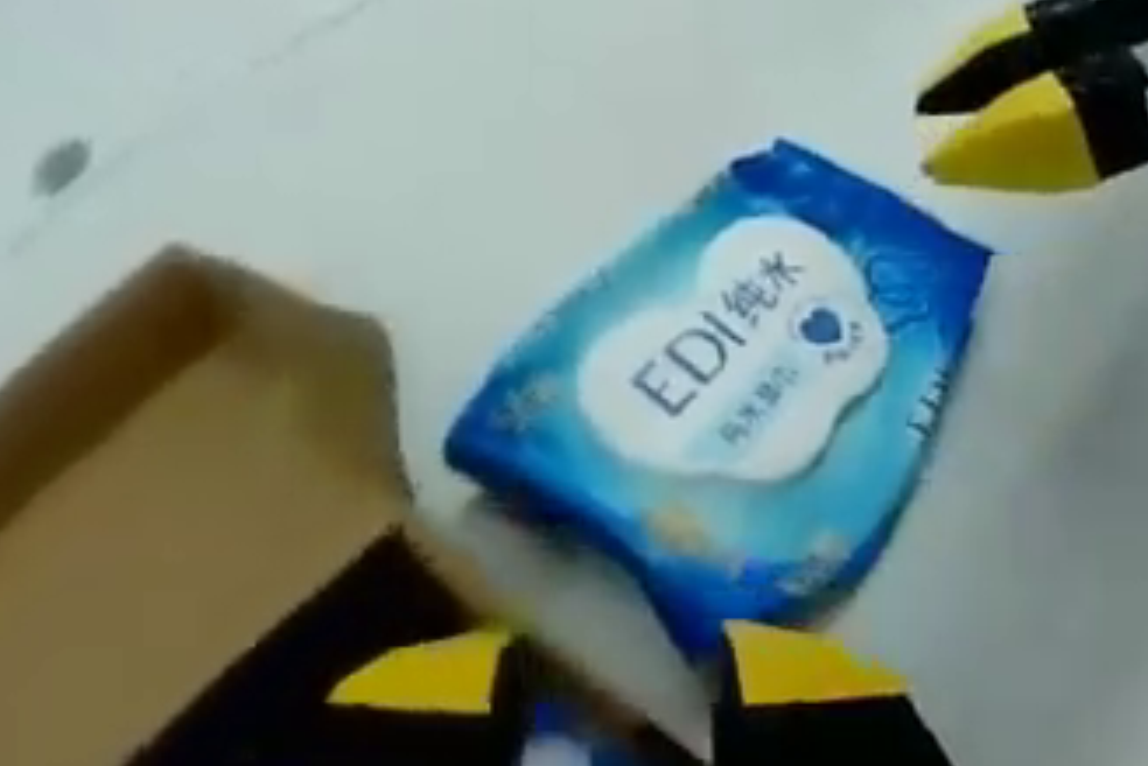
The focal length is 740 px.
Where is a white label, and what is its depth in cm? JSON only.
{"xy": [736, 376], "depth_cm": 22.0}
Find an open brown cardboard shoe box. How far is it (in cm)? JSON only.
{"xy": [68, 627], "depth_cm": 16.8}
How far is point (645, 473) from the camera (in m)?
0.201
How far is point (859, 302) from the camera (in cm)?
24.0
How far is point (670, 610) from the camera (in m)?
0.172
